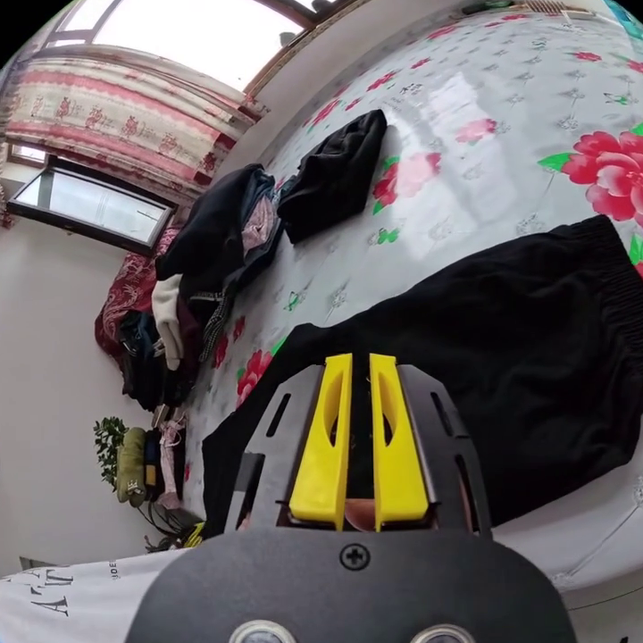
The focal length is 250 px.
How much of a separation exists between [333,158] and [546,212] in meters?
0.367

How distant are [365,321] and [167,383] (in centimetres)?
97.5

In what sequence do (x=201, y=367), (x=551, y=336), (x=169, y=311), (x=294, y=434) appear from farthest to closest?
(x=201, y=367) → (x=169, y=311) → (x=551, y=336) → (x=294, y=434)

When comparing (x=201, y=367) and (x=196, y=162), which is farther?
(x=196, y=162)

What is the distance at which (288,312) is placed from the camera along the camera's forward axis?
51.6cm

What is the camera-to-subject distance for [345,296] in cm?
39.2

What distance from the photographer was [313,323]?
0.405 metres

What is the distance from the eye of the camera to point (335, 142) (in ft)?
1.684

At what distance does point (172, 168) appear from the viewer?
4.472 ft

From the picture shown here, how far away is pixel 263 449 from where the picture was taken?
7.2 cm

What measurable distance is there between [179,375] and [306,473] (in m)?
1.051

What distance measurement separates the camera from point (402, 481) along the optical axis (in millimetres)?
57

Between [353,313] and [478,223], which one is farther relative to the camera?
[353,313]

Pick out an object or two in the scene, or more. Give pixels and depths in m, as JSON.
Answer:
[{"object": "pants", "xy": [522, 345], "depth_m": 0.156}, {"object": "smaller folded dark garment", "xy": [335, 176], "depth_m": 0.436}]

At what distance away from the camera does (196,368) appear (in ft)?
3.053

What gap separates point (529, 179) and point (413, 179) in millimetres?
193

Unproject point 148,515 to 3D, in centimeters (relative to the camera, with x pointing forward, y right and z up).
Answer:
(106.4, -115.6, -115.2)

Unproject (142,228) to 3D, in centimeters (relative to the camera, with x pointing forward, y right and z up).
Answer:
(161.6, -136.7, 75.6)
